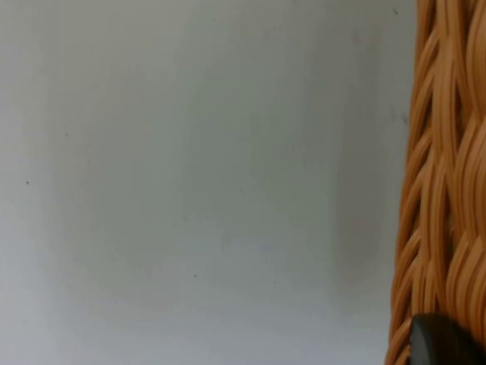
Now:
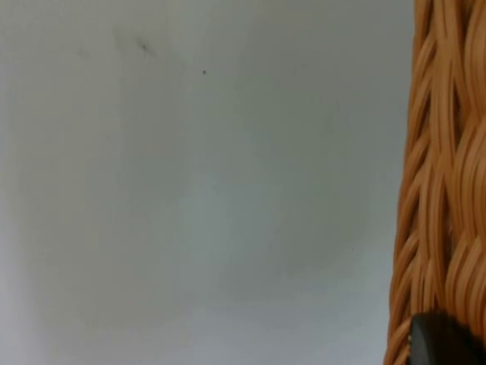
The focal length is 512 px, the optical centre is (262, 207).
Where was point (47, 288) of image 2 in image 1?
[307, 284]
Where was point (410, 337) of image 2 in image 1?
on the gripper
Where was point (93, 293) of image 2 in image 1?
[331, 295]
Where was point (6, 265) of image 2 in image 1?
[290, 261]
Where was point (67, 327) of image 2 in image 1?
[312, 316]
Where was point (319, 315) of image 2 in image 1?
hidden
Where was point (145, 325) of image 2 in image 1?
[356, 329]
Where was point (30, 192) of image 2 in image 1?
[314, 214]
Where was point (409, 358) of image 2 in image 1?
on the gripper
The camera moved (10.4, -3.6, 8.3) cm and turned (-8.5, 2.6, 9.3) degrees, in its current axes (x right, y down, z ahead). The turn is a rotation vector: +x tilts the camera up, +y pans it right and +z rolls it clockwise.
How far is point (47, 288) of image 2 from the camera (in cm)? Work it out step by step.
Match in image 1: (307, 284)
Lens distortion: small
With the camera's turn undone = (307, 284) rotated by (8.5, -2.6, -9.3) degrees = (289, 201)
Parallax in x = 289 - 47 = 242 px
Pixels from centre = 289 - 262 = 27 px
Depth = (focal length * move right - pixels from centre * move ahead) / parallax = (512 * 10.4 - 27 * 8.3) / 242 = (5324.8 - 224.1) / 242 = 5100.7 / 242 = 21.1 cm
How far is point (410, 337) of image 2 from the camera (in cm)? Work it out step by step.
Match in image 1: it moves with the camera, so can't triangulate
Estimated depth ≈ 12.9 cm
